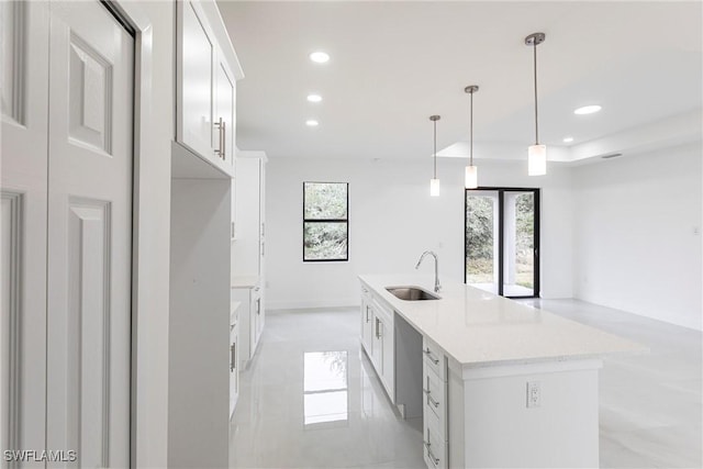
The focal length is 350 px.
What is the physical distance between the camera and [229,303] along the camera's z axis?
1784 mm

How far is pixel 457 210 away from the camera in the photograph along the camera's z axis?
21.2 feet

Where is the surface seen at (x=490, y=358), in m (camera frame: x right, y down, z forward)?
(0.60, 0.53, 1.49)

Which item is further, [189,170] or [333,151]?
[333,151]

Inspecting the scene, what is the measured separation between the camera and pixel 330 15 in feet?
6.37

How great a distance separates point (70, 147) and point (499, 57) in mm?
2558

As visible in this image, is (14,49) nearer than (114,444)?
Yes

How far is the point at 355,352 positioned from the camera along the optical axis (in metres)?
3.90

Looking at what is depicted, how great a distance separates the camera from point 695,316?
186 inches

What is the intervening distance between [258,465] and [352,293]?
13.8 ft

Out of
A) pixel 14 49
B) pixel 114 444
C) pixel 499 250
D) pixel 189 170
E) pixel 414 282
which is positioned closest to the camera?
pixel 14 49

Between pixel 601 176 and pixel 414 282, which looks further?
pixel 601 176

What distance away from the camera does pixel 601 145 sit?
5441 millimetres

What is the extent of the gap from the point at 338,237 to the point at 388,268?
1.07m

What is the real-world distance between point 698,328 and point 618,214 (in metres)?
1.98

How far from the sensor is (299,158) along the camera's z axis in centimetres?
601

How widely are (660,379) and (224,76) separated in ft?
14.0

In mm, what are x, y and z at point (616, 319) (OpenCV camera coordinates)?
(4049, 1291, 5277)

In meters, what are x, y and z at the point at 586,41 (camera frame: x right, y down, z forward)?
(1.46, -1.21, 2.16)

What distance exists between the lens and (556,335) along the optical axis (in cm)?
179

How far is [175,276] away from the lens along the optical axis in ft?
5.58

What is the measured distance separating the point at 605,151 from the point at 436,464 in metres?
5.57

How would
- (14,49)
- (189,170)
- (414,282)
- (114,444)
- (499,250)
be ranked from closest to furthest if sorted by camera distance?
(14,49) < (114,444) < (189,170) < (414,282) < (499,250)
